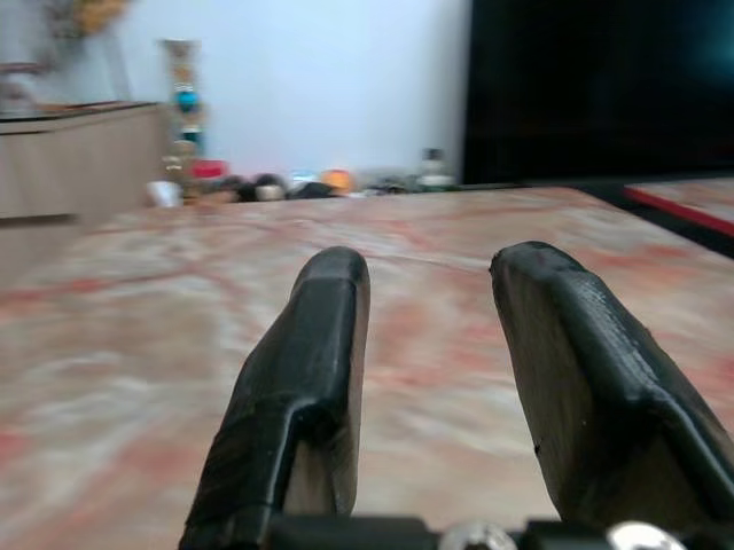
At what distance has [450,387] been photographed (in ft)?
1.13

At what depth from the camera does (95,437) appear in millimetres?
309

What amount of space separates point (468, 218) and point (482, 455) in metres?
0.57

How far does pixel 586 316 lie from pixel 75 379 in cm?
41.4

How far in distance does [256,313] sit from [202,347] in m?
0.07

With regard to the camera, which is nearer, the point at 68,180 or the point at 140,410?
the point at 140,410

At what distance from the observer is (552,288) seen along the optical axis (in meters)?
0.07

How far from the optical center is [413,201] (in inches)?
35.54

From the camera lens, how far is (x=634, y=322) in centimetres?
6.7

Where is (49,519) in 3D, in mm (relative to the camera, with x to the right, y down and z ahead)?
(-175, 133, 251)

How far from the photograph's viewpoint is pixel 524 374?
0.286ft

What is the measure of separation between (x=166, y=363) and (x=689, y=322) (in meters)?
0.47

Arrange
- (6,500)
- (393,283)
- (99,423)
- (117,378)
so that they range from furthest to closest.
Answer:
1. (393,283)
2. (117,378)
3. (99,423)
4. (6,500)

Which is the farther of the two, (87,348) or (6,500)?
(87,348)

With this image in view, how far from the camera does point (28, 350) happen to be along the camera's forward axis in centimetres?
41.6

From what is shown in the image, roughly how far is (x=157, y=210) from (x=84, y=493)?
0.70m

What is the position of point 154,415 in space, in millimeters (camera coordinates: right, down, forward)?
(-154, 100, 328)

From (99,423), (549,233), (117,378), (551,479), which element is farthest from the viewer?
(549,233)

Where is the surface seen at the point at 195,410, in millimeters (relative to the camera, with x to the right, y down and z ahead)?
(-125, 97, 330)

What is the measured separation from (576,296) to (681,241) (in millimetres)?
702

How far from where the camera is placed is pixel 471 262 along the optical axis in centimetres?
57.2

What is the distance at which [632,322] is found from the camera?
2.60 inches

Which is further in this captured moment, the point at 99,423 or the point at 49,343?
the point at 49,343
